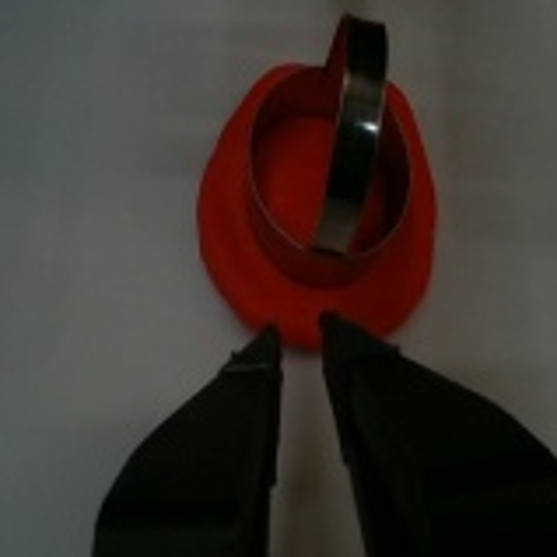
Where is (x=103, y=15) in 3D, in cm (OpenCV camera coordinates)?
(-7.3, -8.2, 22.8)

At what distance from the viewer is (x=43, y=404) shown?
187 mm

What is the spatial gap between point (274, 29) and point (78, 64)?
82 millimetres

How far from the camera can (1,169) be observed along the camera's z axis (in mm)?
206

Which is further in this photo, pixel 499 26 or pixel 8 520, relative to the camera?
pixel 499 26

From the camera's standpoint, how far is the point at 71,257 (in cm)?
20.1

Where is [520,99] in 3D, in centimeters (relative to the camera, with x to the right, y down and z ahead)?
(10.8, -6.0, 24.0)

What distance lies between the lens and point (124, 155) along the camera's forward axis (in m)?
0.213

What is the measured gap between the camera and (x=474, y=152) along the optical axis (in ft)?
0.755

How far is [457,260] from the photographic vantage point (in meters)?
0.216

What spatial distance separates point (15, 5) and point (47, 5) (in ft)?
0.041

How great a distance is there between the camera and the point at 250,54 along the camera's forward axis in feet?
0.755

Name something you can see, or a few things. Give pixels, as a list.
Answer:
- metal ring [359,127]

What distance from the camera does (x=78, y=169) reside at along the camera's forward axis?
21.0 centimetres

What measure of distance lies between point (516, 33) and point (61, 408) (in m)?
0.227

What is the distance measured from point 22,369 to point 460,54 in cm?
20.2

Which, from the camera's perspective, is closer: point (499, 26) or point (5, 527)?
point (5, 527)
